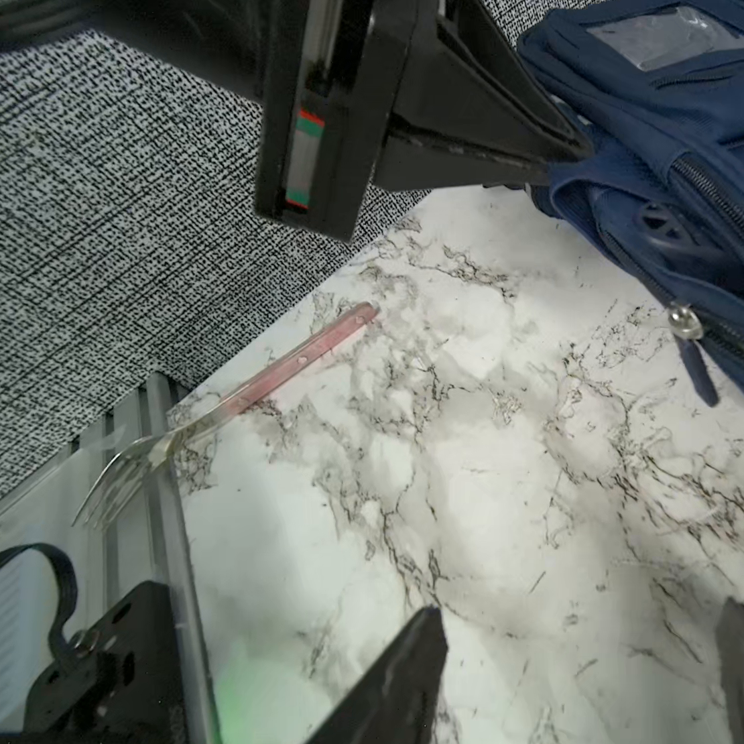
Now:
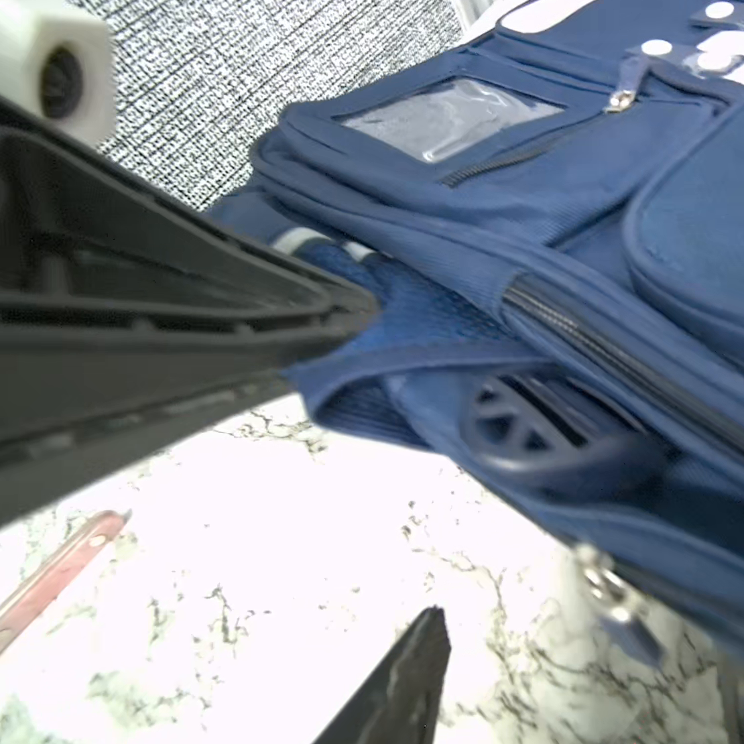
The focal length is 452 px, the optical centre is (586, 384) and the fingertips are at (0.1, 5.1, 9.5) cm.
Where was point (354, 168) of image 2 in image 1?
[589, 63]
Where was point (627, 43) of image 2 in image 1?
out of view
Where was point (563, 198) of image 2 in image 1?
[735, 111]
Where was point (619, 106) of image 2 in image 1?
out of view
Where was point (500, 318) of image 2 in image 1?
[667, 180]
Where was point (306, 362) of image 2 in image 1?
[559, 162]
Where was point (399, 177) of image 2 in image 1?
[620, 75]
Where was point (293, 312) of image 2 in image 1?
[558, 132]
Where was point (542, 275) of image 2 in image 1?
[702, 156]
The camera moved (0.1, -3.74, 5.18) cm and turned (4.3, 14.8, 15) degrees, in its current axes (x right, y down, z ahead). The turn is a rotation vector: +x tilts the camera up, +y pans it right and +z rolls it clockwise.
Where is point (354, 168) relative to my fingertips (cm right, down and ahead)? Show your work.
In image 1: (589, 63)
Lens distortion: small, but non-square pixels can throw off triangulation
Estimated depth ≈ 15.5 cm
Right of the camera ≈ -8.0 cm
Down from the camera ≈ -6.9 cm
Offset = (right, down, depth) − fingertips = (-8.0, -6.9, 15.5) − (0.1, 5.1, 9.5) = (-8.1, -12.0, 6.0) cm
Between the fingers? no
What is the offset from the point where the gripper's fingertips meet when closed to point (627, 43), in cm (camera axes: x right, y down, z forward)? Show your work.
In image 1: out of view, so can't triangulate
Estimated depth ≈ 22.3 cm
Right of the camera ≈ 2.0 cm
Down from the camera ≈ -15.7 cm
Offset = (right, down, depth) − fingertips = (2.0, -15.7, 22.3) − (0.1, 5.1, 9.5) = (1.9, -20.8, 12.8) cm
Between the fingers? no
